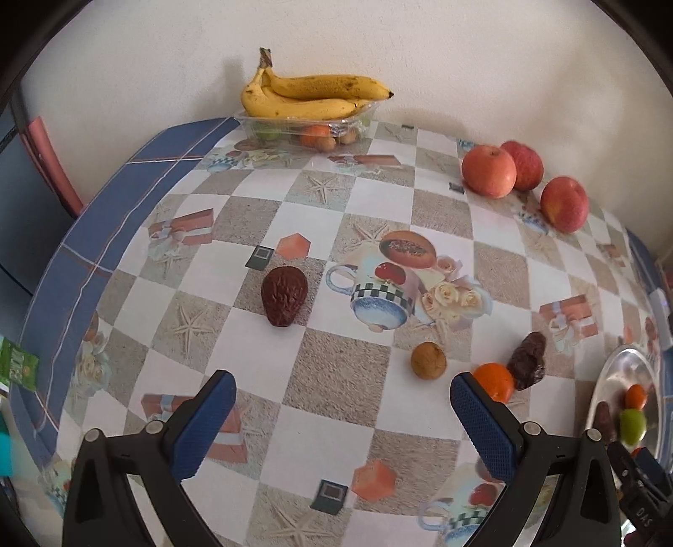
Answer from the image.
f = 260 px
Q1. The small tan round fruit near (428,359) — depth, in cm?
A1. 16.3 cm.

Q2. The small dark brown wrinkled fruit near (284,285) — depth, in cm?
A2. 18.2 cm.

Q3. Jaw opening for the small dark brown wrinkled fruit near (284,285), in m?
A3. 0.034 m.

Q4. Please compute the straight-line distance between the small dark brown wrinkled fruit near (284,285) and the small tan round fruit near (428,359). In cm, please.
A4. 11.3 cm.

